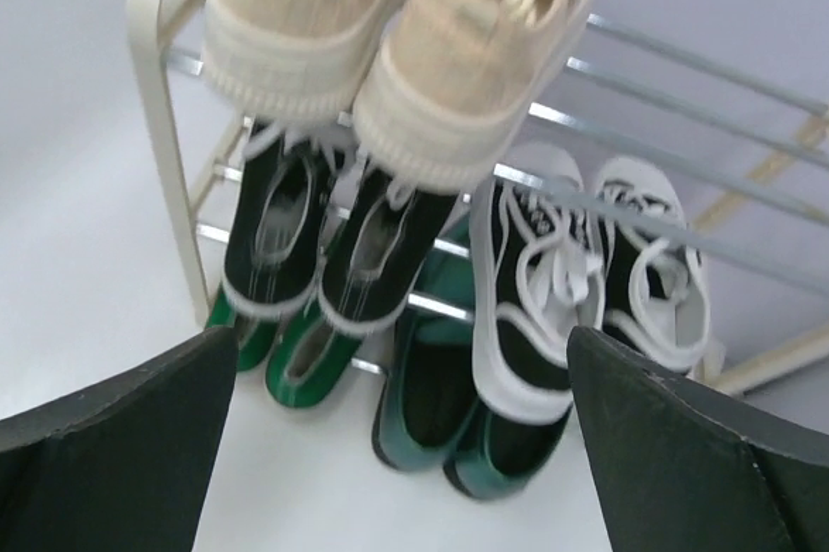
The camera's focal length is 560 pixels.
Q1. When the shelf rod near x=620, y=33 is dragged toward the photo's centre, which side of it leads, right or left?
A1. Left

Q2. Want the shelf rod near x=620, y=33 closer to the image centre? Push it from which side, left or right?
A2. Right

